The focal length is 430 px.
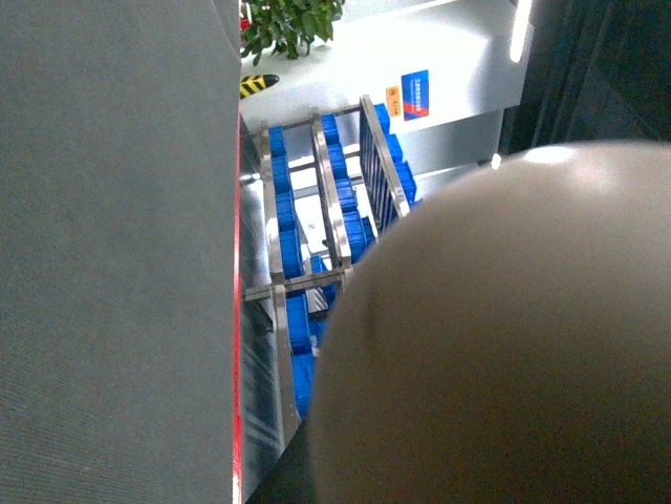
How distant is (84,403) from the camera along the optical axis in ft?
1.023

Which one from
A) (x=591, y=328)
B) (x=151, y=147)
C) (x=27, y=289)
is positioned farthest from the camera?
(x=151, y=147)

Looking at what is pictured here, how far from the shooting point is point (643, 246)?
6.4cm

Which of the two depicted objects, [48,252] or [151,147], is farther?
[151,147]

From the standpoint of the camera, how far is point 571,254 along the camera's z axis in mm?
66

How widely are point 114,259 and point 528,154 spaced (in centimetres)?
39.8

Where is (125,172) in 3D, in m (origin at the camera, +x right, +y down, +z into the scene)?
(-0.237, -0.097, 0.454)

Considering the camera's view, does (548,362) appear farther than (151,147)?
No

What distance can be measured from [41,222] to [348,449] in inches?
13.01

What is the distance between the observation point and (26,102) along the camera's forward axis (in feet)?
1.079

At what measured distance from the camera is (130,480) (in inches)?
13.54

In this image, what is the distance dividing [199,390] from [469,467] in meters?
0.498

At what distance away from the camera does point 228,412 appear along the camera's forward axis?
576 millimetres

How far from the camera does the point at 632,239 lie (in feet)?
0.212

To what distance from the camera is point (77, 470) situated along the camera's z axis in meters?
0.291

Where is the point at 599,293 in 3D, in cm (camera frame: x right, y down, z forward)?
(3.8, 0.5, 6.3)

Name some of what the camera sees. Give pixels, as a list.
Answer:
- steel shelf [332, 219]

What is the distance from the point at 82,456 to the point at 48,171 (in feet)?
0.718
